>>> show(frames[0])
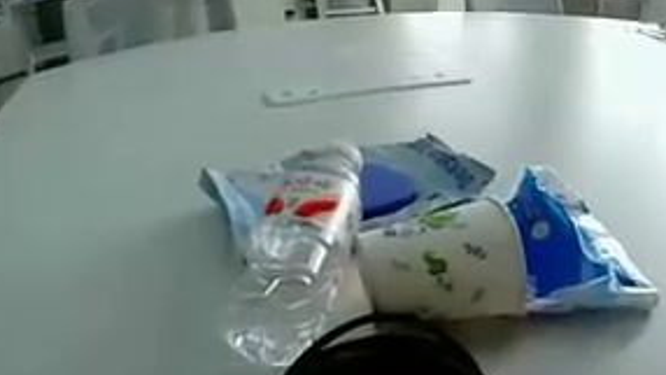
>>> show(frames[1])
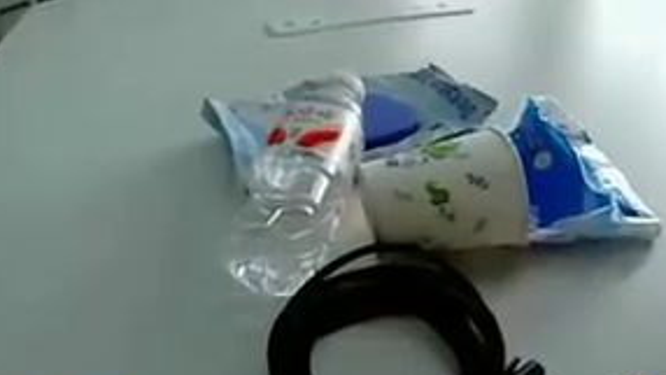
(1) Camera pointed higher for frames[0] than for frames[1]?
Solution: Yes
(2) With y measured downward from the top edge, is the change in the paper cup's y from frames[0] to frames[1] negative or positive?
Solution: Negative
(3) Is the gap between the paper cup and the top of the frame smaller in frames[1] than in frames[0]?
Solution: Yes
